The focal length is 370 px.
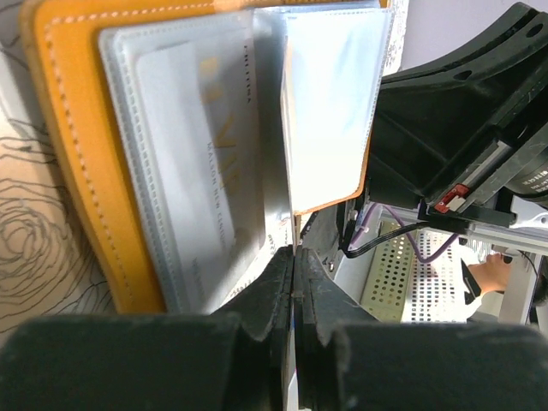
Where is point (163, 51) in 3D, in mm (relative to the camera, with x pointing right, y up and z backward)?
(-25, 35, -85)

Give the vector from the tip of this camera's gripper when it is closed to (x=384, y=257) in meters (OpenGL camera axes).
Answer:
(0.236, -0.095, -0.651)

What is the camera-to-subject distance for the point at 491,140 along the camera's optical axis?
17.5 centimetres

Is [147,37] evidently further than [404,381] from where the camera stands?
Yes

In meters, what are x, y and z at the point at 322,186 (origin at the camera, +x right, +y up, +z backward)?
(0.024, 0.009, -0.181)

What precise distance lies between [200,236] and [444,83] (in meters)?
0.148

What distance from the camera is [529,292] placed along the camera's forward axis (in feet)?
2.850

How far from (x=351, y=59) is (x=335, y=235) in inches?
8.33

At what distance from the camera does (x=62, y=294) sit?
0.085 meters

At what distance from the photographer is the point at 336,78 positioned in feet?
0.502

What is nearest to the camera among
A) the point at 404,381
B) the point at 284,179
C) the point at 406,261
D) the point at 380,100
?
the point at 404,381

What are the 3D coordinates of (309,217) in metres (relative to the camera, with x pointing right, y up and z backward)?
(0.026, -0.009, -0.265)

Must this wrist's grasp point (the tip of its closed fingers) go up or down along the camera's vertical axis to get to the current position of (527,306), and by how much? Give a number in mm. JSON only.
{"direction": "down", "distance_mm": 233}

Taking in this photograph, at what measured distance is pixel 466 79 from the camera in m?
0.177

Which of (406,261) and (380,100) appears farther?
(406,261)

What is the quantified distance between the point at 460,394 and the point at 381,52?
0.156m

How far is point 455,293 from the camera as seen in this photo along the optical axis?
27.17 inches

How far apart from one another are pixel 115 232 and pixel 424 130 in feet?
0.556

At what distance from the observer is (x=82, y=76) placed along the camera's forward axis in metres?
0.072

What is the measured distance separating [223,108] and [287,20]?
0.142ft

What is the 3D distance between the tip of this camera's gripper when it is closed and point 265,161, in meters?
0.040

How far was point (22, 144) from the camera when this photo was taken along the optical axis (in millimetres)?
71

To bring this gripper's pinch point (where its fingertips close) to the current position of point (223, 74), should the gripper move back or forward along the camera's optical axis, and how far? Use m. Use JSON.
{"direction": "back", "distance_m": 0.038}

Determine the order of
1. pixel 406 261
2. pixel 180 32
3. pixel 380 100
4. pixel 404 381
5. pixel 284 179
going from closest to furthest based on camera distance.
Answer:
1. pixel 404 381
2. pixel 180 32
3. pixel 284 179
4. pixel 380 100
5. pixel 406 261

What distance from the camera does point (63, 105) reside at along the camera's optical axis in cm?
7.0

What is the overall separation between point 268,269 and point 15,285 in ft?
0.204

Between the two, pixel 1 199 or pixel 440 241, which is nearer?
pixel 1 199
